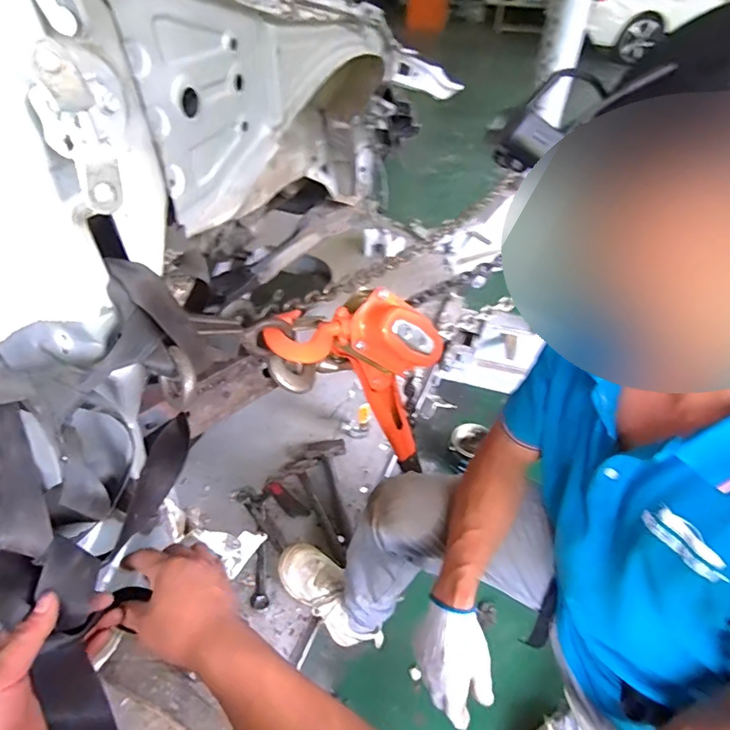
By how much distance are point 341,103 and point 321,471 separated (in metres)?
0.89

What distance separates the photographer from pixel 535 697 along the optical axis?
1268 mm

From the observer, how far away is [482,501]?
27.82 inches

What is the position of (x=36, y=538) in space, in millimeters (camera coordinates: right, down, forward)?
(-307, 162, 464)

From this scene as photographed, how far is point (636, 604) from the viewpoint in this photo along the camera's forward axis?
1.816ft

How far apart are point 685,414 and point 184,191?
1.776 ft

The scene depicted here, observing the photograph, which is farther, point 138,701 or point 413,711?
point 413,711

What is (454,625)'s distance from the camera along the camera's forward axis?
2.074ft

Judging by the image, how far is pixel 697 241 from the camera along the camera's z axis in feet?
1.50

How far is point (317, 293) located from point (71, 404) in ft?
2.23

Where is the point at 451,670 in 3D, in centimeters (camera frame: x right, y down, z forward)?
(11.0, 38.6, 62.7)

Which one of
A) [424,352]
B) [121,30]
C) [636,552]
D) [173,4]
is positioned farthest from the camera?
[424,352]

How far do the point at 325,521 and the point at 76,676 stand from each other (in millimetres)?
754

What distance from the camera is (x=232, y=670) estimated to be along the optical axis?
40.6cm

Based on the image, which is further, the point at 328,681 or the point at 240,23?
the point at 328,681

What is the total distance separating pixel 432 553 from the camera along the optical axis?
0.75 m

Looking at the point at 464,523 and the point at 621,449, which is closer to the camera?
the point at 621,449

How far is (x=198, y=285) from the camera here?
0.61 metres

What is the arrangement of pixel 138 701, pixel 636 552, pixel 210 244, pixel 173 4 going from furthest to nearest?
pixel 210 244, pixel 138 701, pixel 636 552, pixel 173 4

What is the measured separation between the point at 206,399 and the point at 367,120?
836 millimetres

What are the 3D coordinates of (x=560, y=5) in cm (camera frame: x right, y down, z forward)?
(67.5, -124.1, 171.4)

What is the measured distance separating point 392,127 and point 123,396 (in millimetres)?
980

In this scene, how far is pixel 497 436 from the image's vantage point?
71.3cm
